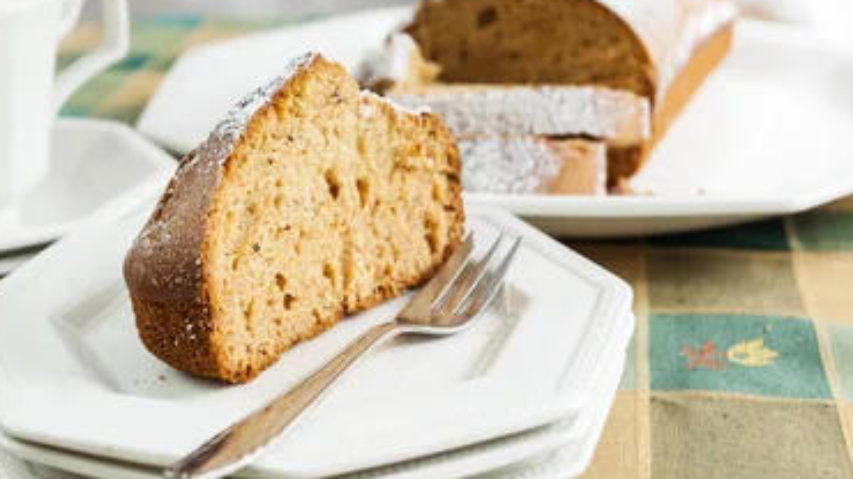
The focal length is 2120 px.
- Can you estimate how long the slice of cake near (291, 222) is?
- 10.5 centimetres end to end.
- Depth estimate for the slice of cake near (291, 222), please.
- Its depth is about 60.1 centimetres.
